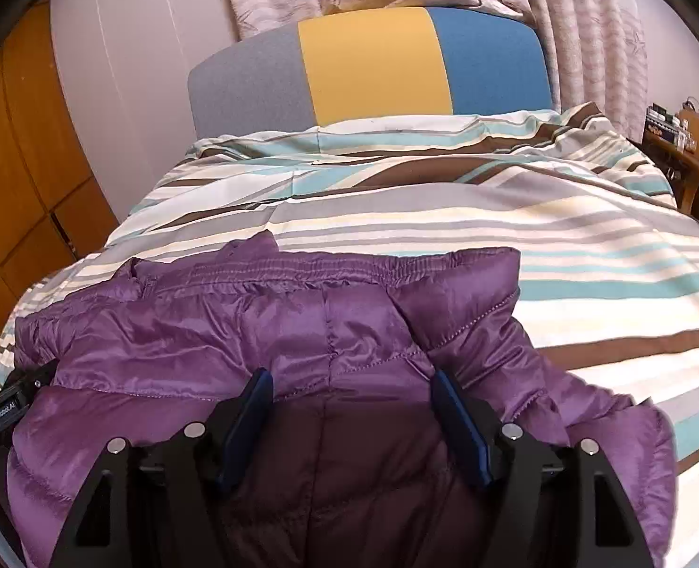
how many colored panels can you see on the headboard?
three panels
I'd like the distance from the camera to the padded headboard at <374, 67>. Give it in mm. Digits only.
617
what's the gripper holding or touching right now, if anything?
Its fingers are touching a purple quilted garment.
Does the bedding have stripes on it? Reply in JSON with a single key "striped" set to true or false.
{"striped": true}
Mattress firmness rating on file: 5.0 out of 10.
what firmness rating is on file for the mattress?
5.0 out of 10
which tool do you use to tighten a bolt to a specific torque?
a torque wrench
